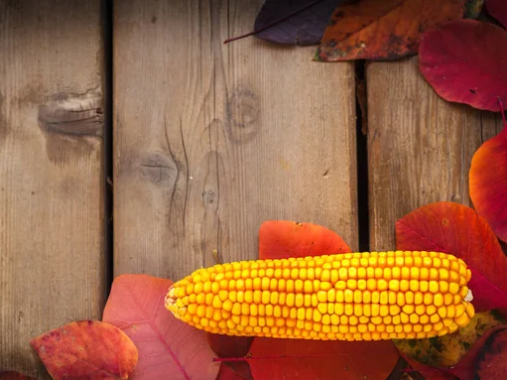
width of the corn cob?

4.6 centimeters

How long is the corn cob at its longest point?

17.5 centimeters

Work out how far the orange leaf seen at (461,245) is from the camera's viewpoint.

48.0 centimeters

